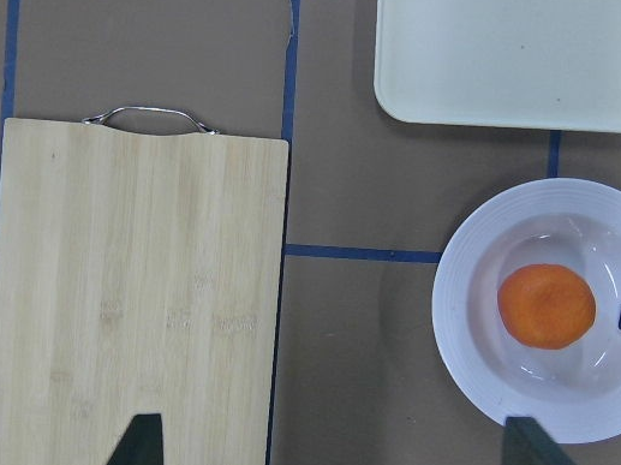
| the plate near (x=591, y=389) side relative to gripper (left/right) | Right |
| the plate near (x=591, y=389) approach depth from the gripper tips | 33.3 cm |
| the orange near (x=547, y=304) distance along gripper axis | 29.5 cm |
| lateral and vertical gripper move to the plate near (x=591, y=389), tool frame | 26.7 cm right; 11.9 cm down |
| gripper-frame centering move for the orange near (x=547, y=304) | 20.4 cm right; 3.1 cm down |
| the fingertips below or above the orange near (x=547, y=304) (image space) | Below |
